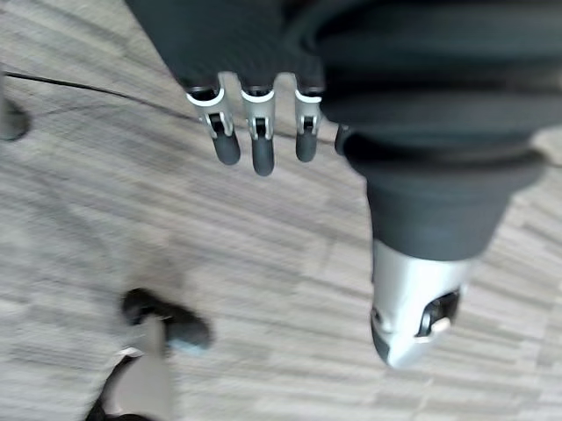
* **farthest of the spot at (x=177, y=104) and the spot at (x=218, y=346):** the spot at (x=218, y=346)
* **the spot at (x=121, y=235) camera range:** 51 cm
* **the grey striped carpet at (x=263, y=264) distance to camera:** 61 cm
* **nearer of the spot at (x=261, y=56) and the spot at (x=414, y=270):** the spot at (x=261, y=56)
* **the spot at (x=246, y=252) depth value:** 59 cm
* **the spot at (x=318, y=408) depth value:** 70 cm
